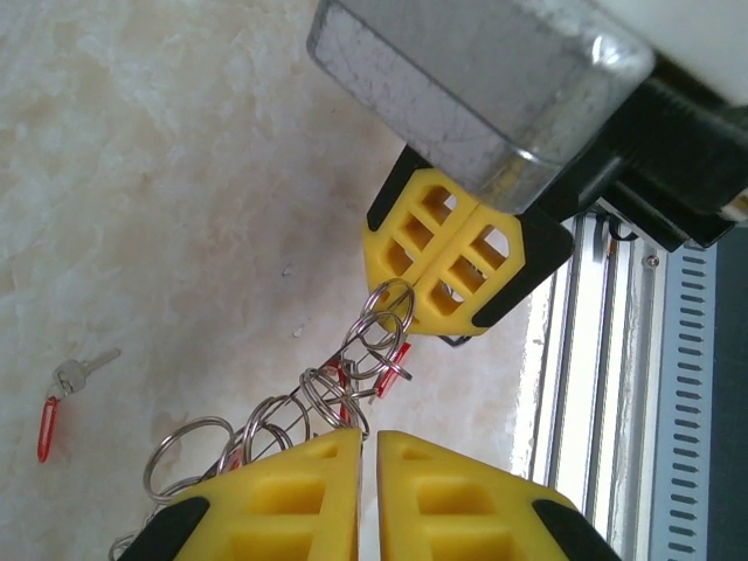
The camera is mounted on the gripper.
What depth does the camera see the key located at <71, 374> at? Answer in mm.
About 365 mm
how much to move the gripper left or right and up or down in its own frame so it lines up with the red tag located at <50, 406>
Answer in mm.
Left by 248 mm, down by 169 mm
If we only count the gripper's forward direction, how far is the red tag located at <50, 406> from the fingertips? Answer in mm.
About 206 mm
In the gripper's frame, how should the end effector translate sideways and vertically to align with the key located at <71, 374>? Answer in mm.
Left by 238 mm, down by 153 mm
